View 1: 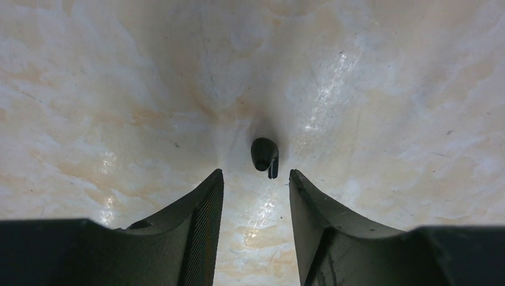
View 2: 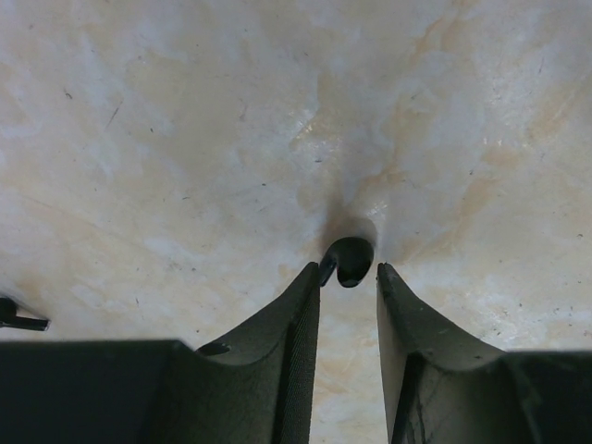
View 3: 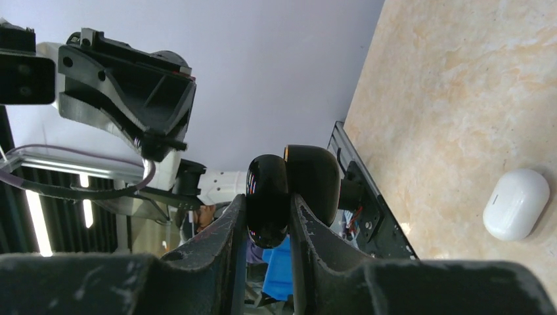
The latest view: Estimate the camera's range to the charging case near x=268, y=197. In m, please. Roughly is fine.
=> It's 0.13 meters away.
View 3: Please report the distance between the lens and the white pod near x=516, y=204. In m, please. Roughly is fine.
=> That's 0.24 meters.
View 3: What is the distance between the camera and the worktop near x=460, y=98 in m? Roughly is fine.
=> About 0.35 meters.
